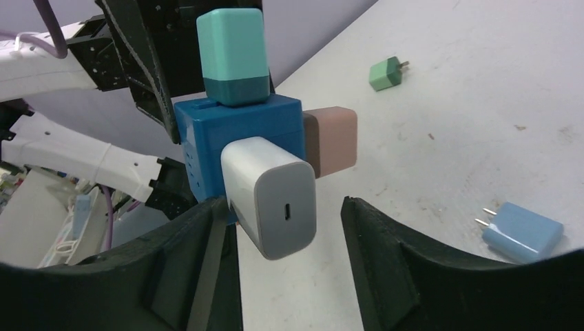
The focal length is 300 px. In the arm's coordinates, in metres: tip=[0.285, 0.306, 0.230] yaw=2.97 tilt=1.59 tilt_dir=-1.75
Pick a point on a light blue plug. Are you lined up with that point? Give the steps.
Light blue plug: pixel (522, 234)
Spot straight below the gripper: (283, 201)
Error right in the image ≈ 0.099 m
Error up in the image ≈ 0.034 m (as if seen from straight overhead; perspective puts the point's pixel below the landing spot)
Image right, in the arm's axes = (cos(yaw), sin(yaw)) = (cos(2.97), sin(2.97)) = (-0.985, 0.171)
Image up, in the arm's axes = (-sin(yaw), cos(yaw)) = (-0.171, -0.985)
Move = error right × image right + error up × image up = 0.099 × (-0.985, 0.171) + 0.034 × (-0.171, -0.985) = (-0.103, -0.017) m
New position = tip + move = (0.285, 0.306) + (-0.103, -0.017) = (0.182, 0.289) m
Length of the move = √((-0.103)² + (-0.017)²) = 0.104 m
Lined up (within 0.02 m)? 0.104 ≥ 0.02, so no
